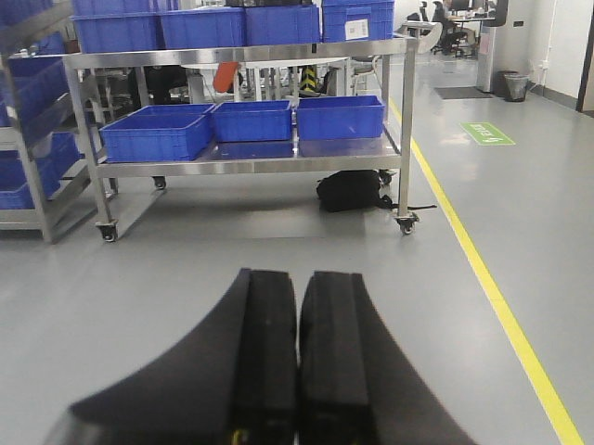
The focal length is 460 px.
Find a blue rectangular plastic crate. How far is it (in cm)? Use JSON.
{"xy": [271, 25], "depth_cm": 194.5}
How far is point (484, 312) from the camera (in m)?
1.592
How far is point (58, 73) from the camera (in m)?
2.399
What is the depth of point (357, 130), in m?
2.306
